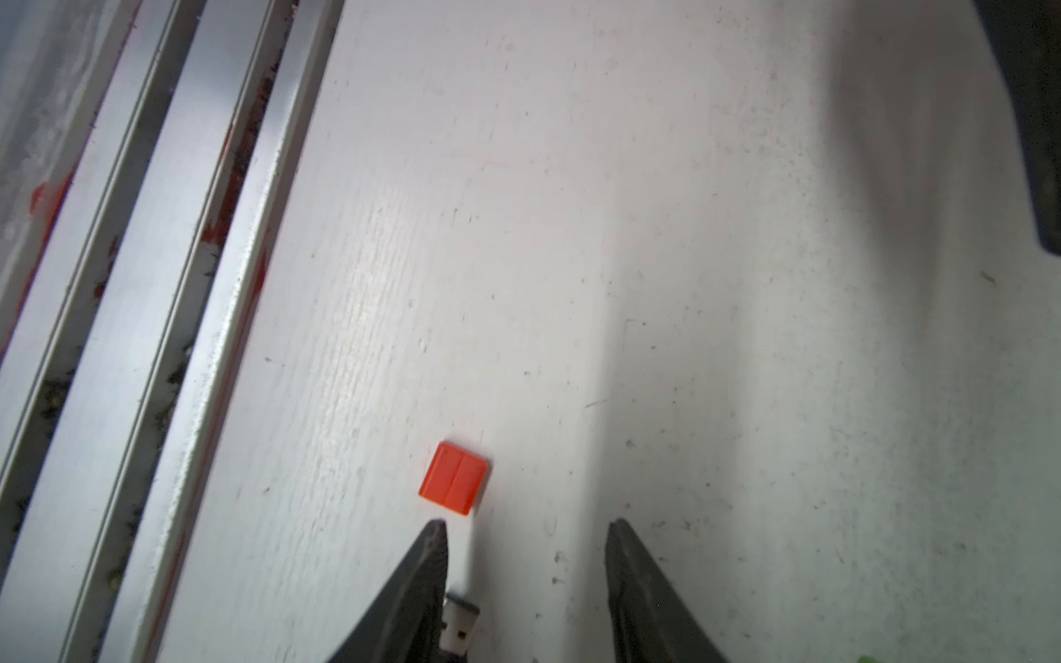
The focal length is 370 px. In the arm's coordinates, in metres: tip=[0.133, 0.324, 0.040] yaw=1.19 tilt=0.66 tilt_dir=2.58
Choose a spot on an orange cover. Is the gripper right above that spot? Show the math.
Orange cover: pixel (454, 479)
Spot straight below the gripper: (516, 507)
Gap right in the image ≈ -0.020 m
Gap up in the image ≈ 0.010 m
Image right, in the arm's axes = (cos(yaw), sin(yaw)) = (cos(1.19), sin(1.19)) = (0.372, 0.928)
Image up, in the arm's axes = (-sin(yaw), cos(yaw)) = (-0.928, 0.372)
Move = gap right × image right + gap up × image up = -0.020 × (0.372, 0.928) + 0.010 × (-0.928, 0.372) = (-0.017, -0.015) m
Target = tip + move = (0.133, 0.324) + (-0.017, -0.015) = (0.116, 0.309) m
Distance to move = √((-0.017)² + (-0.015)²) = 0.023 m
Lined up (within 0.02 m)? 0.023 ≥ 0.02, so no
